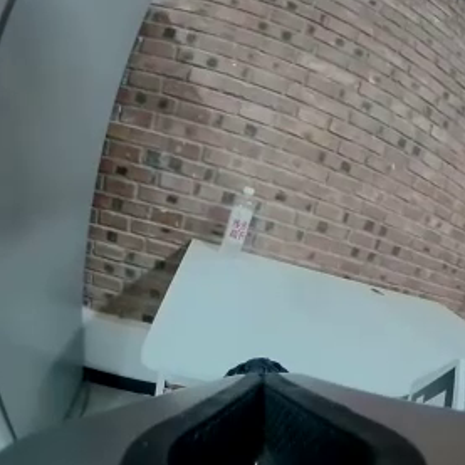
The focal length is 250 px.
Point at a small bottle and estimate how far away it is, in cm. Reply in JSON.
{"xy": [242, 214], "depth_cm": 73.8}
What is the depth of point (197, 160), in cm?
77.0
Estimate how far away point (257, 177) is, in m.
0.82
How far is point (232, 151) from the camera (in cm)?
77.9
